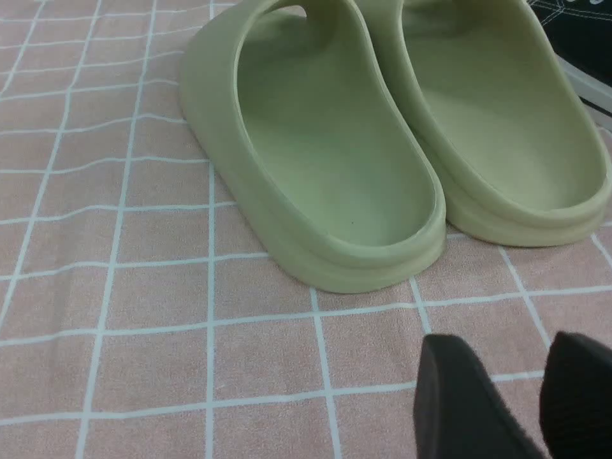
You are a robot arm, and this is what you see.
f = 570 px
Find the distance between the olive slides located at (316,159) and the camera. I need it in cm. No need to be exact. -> 32 cm
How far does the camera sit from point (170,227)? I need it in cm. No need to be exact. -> 30 cm
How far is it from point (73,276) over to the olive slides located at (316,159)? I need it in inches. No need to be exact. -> 5 in
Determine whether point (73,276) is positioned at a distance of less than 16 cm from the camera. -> no
